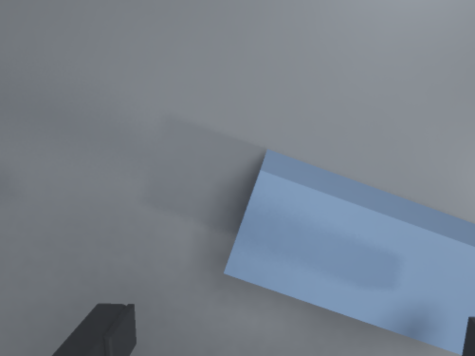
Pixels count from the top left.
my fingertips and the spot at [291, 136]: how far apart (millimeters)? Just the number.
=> 90
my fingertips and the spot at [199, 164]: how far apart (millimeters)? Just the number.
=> 95
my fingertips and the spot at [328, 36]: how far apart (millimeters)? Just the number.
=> 121
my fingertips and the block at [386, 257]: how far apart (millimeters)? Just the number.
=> 45
